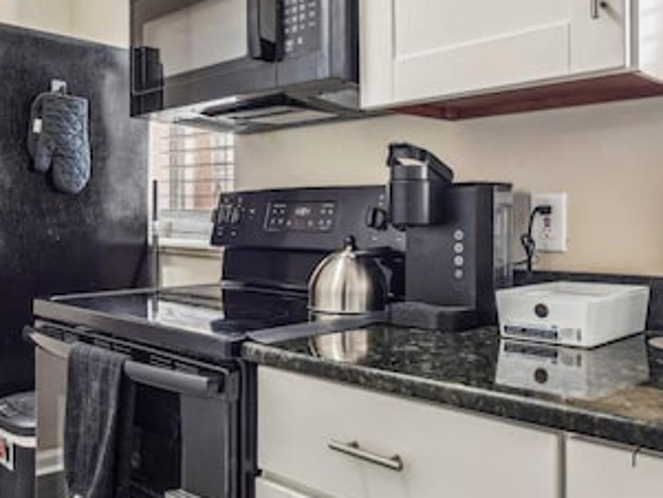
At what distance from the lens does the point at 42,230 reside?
2276mm

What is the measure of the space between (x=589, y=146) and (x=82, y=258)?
1.63 meters

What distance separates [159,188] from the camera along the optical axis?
2.82 m

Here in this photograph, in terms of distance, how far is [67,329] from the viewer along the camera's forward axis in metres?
1.62

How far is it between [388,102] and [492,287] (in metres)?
0.42

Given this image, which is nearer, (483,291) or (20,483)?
(483,291)

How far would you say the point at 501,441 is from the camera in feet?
2.99

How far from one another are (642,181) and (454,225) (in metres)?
0.37

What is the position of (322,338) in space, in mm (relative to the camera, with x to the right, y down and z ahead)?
(-18, 154, 1281)

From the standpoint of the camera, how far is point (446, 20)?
4.42 ft

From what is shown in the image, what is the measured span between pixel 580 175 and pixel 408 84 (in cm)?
42

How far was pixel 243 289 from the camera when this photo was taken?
199cm

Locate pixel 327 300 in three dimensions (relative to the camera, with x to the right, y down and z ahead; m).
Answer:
(-0.01, 0.11, 1.54)

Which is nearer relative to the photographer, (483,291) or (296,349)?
(296,349)

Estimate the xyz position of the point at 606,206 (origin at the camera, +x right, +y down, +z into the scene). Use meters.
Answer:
(0.55, -0.09, 1.50)

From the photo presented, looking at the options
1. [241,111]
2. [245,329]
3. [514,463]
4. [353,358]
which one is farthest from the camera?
[241,111]

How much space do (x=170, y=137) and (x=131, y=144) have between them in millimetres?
307

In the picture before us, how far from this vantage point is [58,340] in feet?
5.35

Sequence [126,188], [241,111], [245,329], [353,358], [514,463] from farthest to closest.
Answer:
[126,188]
[241,111]
[245,329]
[353,358]
[514,463]

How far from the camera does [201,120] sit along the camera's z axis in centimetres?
208

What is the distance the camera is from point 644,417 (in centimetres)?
81

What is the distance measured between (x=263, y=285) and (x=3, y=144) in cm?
94

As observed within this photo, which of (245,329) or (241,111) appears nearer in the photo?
(245,329)
